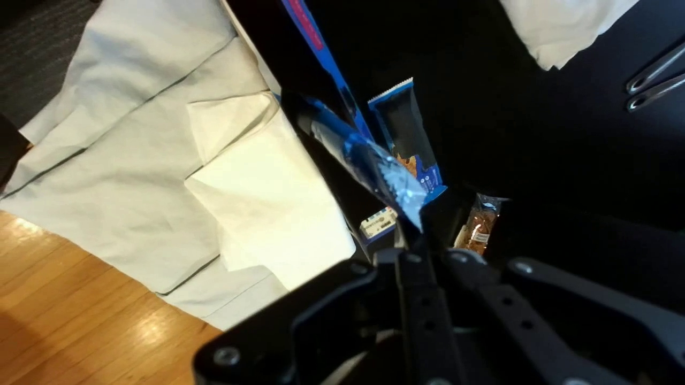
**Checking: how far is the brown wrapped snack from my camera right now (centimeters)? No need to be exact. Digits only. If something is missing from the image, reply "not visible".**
47

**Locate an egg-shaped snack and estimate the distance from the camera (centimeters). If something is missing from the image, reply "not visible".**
not visible

